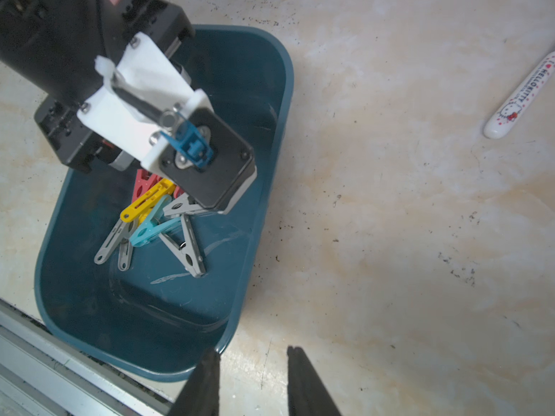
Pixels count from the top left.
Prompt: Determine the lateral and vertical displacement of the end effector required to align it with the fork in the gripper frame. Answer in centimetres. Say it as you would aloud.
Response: eighteen centimetres to the right; six centimetres up

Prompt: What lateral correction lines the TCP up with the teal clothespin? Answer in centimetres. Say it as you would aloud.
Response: ten centimetres to the left

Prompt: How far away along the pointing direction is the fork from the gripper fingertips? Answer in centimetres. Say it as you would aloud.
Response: thirteen centimetres

